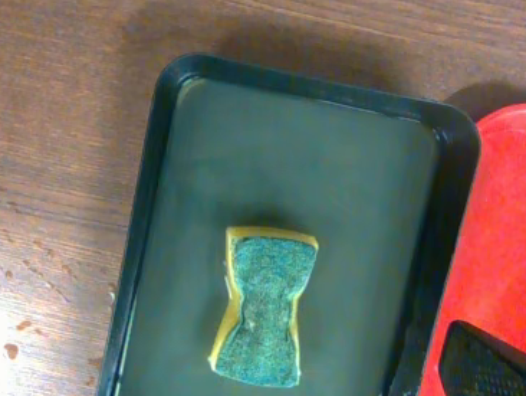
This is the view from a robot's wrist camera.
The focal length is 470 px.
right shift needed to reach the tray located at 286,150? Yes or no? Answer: Yes.
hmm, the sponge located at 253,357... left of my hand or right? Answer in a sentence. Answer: Relative to the gripper, the sponge is on the right.
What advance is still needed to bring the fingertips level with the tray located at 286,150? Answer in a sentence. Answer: The forward offset of the tray located at 286,150 from the gripper's fingertips along the approach axis is 21.4 centimeters.
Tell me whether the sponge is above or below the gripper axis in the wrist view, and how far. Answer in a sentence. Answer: Looking through the wrist camera, the vertical separation between the gripper's forward line and the sponge is 14.9 centimeters down.
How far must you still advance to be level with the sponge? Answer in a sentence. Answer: Only counting the approach direction, the sponge is forward of the fingertip plane by 14.0 centimeters.
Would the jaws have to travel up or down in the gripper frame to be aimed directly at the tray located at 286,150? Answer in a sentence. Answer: For pointing at the tray located at 286,150, the required vertical shift in the gripper's frame is down.
